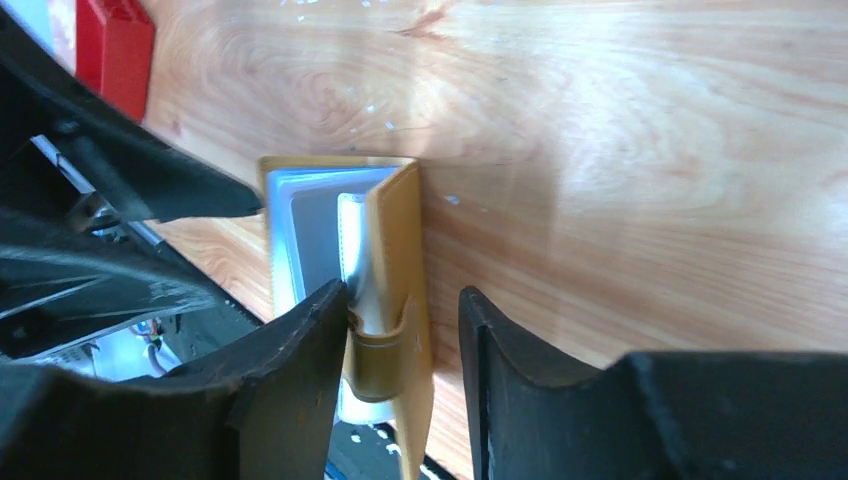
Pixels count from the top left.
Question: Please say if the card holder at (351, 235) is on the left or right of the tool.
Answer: Left

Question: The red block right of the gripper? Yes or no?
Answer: No

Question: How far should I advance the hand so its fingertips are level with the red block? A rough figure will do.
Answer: 24 cm

